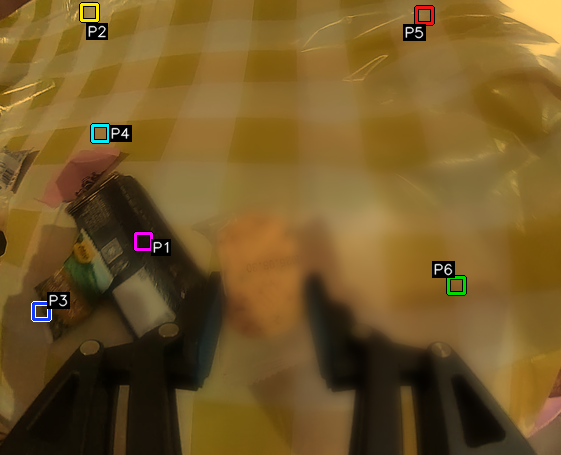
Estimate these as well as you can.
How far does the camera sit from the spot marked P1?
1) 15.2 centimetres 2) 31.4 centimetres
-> 1)
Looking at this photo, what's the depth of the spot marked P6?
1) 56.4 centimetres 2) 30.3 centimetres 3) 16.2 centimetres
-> 3)
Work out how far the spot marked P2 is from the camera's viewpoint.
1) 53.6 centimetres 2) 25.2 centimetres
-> 2)
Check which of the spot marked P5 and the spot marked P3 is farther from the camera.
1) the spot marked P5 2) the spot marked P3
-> 1)
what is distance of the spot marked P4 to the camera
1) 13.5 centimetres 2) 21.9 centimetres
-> 2)
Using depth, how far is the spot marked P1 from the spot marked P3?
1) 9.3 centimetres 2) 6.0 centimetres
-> 1)
